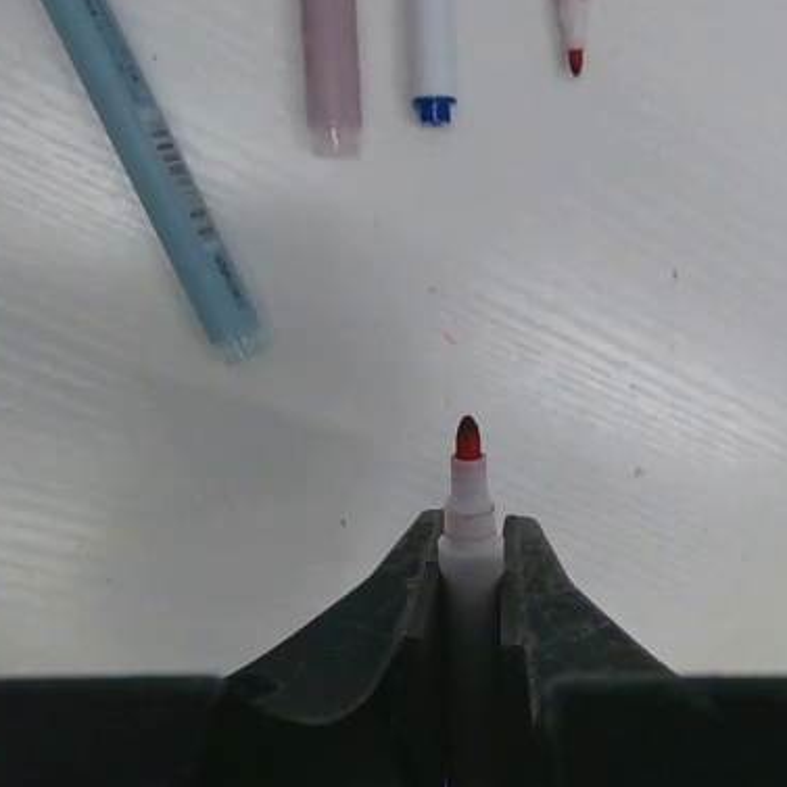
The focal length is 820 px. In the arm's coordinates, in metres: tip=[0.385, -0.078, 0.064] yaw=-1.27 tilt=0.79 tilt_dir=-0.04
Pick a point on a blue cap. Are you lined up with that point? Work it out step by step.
Blue cap: pixel (435, 109)
Spot straight below the gripper: (422, 477)
Offset right in the picture ≈ 0.003 m
Offset up in the picture ≈ 0.082 m
Picture right, in the arm's axes = (cos(yaw), sin(yaw)) = (cos(-1.27), sin(-1.27)) = (0.296, -0.955)
Picture up, in the arm's axes = (-sin(yaw), cos(yaw)) = (0.955, 0.296)
Move = offset right × picture right + offset up × picture up = 0.003 × (0.296, -0.955) + 0.082 × (0.955, 0.296) = (0.079, 0.021) m
Target = tip + move = (0.385, -0.078) + (0.079, 0.021) = (0.464, -0.057) m
Length of the move = √(0.079² + 0.021²) = 0.082 m
Lined up (within 0.02 m)? 0.082 ≥ 0.02, so no
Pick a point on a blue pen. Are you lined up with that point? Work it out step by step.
Blue pen: pixel (111, 74)
Spot straight below the gripper: (422, 477)
Offset right in the picture ≈ -0.060 m
Offset up in the picture ≈ 0.084 m
Picture right, in the arm's axes = (cos(yaw), sin(yaw)) = (cos(-1.27), sin(-1.27)) = (0.296, -0.955)
Picture up, in the arm's axes = (-sin(yaw), cos(yaw)) = (0.955, 0.296)
Move = offset right × picture right + offset up × picture up = -0.060 × (0.296, -0.955) + 0.084 × (0.955, 0.296) = (0.062, 0.082) m
Target = tip + move = (0.385, -0.078) + (0.062, 0.082) = (0.447, 0.004) m
Length of the move = √(0.062² + 0.082²) = 0.103 m
Lined up (within 0.02 m)? 0.103 ≥ 0.02, so no
